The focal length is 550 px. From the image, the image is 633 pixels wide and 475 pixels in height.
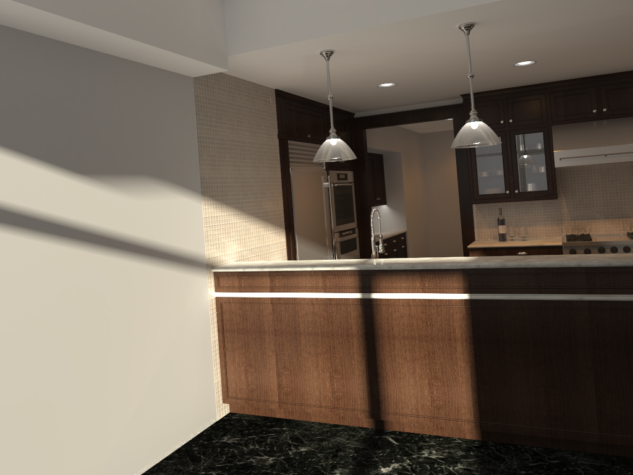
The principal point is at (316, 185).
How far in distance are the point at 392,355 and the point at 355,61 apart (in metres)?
2.22

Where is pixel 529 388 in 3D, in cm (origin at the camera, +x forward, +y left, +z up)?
(315, -123, -117)

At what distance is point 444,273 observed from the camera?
3.33 meters

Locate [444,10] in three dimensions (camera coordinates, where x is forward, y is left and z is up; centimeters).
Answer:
(323, -76, 104)

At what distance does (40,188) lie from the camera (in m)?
2.74

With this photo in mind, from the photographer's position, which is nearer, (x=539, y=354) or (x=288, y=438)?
(x=539, y=354)

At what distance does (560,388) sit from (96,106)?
308 cm

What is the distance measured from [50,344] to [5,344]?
0.24 metres

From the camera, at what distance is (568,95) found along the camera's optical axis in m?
5.77

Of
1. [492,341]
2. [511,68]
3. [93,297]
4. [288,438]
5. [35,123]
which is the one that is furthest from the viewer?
[511,68]

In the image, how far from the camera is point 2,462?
246 centimetres

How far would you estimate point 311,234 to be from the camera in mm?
5606

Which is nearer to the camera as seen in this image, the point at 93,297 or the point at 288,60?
the point at 93,297

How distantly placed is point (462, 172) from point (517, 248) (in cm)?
120

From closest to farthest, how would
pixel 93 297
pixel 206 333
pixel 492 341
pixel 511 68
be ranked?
pixel 93 297
pixel 492 341
pixel 206 333
pixel 511 68

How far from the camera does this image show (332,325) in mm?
3646

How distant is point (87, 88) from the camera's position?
121 inches

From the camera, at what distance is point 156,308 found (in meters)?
3.45

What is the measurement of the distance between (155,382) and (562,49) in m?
3.91

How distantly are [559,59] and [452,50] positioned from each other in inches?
47.9

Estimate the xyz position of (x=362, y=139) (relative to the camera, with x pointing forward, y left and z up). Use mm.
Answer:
(7028, -593, 598)

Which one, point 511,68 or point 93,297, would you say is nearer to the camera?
point 93,297

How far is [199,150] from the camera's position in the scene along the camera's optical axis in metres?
3.98
